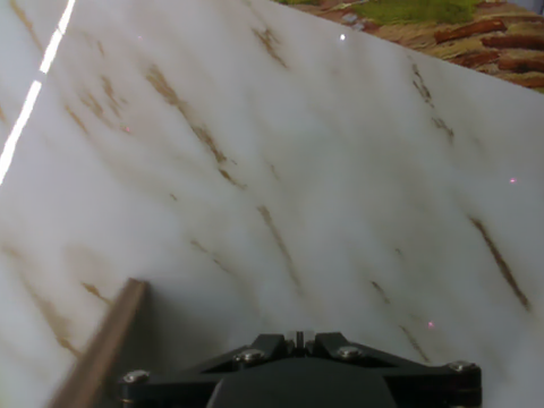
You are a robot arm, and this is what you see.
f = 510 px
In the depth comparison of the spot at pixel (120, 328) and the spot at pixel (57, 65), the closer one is the spot at pixel (120, 328).
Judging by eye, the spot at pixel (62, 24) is four hundred forty-four millimetres from the camera.
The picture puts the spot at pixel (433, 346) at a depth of four hundred fourteen millimetres.
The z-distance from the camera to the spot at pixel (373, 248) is four hundred twenty millimetres.
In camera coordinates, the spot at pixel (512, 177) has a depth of four hundred eleven millimetres.
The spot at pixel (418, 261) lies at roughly four hundred seventeen millimetres from the camera.
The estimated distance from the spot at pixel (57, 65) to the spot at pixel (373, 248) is three hundred five millimetres.
